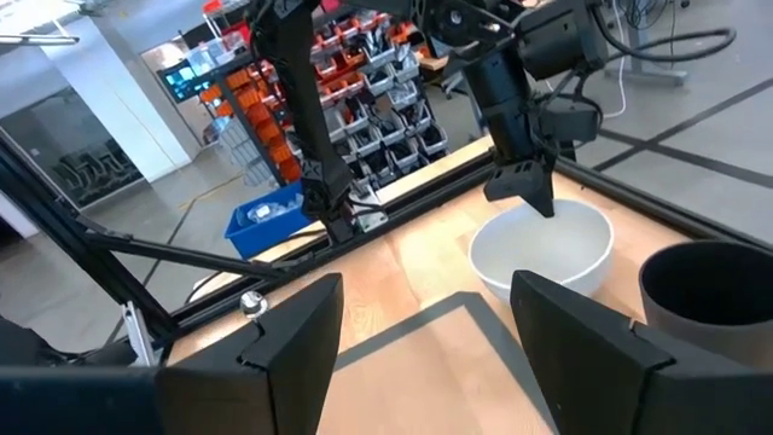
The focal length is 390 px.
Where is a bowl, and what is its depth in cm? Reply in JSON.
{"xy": [539, 247], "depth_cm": 46.9}
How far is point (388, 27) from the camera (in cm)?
209.6
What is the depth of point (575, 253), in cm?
43.5
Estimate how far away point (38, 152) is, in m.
4.591
